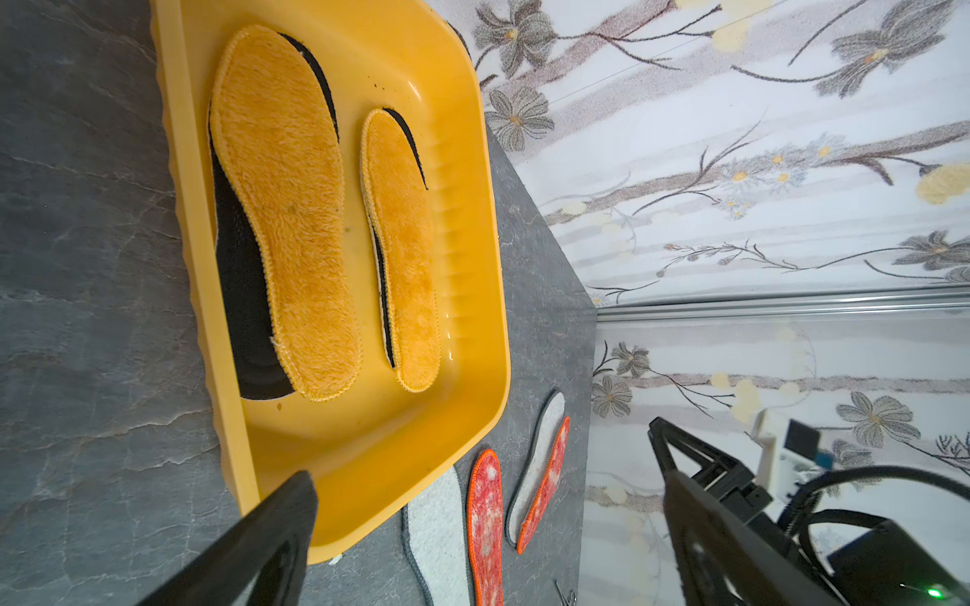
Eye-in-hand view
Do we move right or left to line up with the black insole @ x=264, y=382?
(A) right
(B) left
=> B
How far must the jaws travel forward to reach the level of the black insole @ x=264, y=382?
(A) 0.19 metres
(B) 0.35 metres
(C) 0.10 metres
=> C
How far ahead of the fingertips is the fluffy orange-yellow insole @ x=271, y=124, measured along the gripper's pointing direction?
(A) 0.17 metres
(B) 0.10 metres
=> A
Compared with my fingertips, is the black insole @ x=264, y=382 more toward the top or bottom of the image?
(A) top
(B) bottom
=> A
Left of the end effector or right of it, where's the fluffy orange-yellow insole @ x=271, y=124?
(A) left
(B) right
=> A
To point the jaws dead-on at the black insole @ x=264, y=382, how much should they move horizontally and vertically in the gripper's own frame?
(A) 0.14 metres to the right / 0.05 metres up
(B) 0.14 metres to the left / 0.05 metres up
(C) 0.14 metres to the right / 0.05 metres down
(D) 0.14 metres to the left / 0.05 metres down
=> D
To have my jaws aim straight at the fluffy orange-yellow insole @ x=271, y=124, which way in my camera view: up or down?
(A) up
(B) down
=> A
